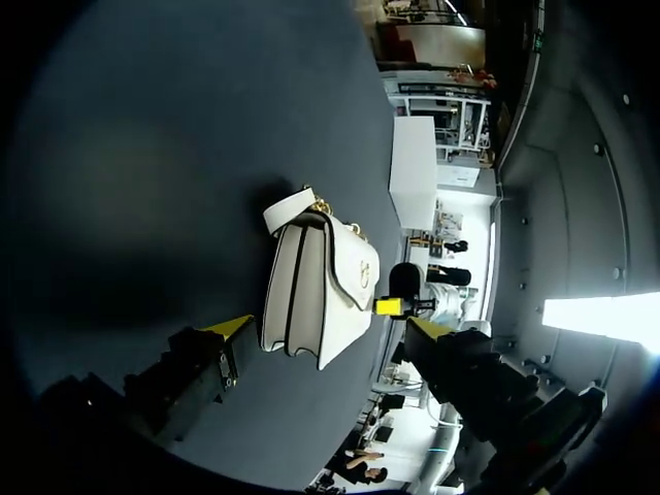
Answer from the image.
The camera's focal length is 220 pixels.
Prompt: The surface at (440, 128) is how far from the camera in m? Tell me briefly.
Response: From the lens, the surface at (440, 128) is about 3.12 m away.

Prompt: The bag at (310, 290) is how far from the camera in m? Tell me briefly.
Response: From the lens, the bag at (310, 290) is about 0.18 m away.

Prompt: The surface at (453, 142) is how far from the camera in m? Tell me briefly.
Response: From the lens, the surface at (453, 142) is about 3.34 m away.

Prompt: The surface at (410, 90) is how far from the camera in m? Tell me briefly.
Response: From the lens, the surface at (410, 90) is about 2.52 m away.

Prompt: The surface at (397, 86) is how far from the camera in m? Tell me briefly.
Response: From the lens, the surface at (397, 86) is about 2.67 m away.

